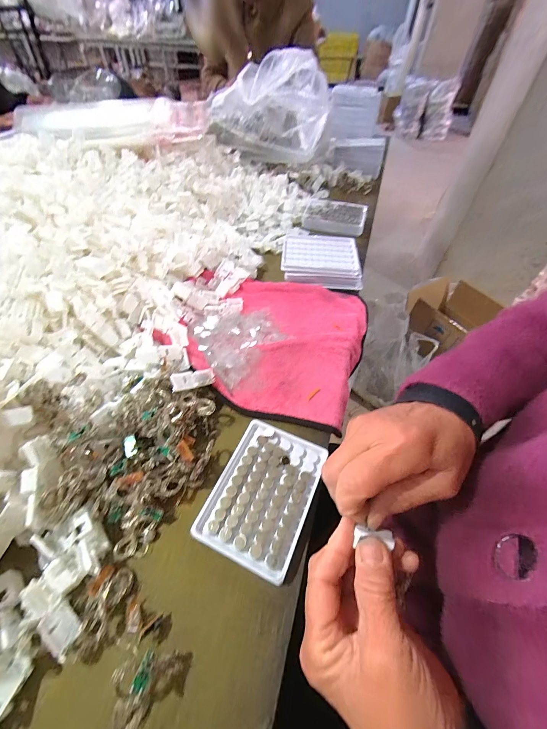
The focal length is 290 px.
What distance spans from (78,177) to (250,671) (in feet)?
2.175

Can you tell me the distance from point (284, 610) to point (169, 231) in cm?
52.6

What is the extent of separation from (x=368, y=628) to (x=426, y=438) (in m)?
0.117

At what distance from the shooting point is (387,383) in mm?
1122

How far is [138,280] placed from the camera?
411mm

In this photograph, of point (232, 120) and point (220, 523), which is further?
point (232, 120)

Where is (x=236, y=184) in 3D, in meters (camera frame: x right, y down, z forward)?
(-0.081, -0.396, 0.641)

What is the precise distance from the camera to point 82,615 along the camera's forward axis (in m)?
0.235

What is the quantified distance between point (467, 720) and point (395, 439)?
0.529ft

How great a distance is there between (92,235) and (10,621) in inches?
16.36

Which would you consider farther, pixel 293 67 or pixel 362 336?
pixel 293 67

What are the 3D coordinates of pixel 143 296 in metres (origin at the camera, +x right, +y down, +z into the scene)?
(-0.177, -0.093, 0.399)

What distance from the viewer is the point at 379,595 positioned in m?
0.181

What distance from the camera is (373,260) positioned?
1807 millimetres

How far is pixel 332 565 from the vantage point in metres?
0.202

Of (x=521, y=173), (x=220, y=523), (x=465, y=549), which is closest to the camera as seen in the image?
(x=465, y=549)

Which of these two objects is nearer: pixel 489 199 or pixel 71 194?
pixel 71 194

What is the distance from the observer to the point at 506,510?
0.205 meters

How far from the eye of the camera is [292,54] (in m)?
0.535

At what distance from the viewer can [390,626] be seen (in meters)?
0.170

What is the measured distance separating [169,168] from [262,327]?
402 mm

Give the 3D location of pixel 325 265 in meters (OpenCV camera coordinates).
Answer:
(0.088, -0.168, 0.499)

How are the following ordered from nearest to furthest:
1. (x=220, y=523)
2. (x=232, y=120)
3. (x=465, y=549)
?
(x=465, y=549), (x=220, y=523), (x=232, y=120)
